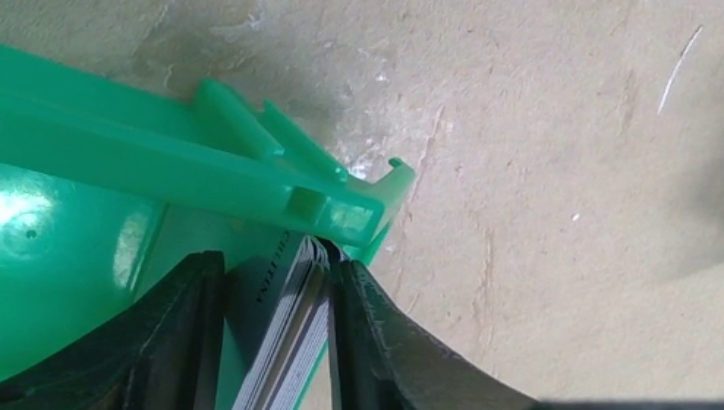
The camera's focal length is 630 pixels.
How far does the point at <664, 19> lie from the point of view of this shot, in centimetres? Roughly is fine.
It's roughly 24 centimetres from the lens.

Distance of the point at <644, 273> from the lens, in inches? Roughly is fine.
I'd estimate 12 inches.

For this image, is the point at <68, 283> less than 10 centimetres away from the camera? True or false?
false

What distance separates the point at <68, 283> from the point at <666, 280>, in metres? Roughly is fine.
That's roughly 0.26 metres.

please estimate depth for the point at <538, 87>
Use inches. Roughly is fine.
9 inches, roughly.

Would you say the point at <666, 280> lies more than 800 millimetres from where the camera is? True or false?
false

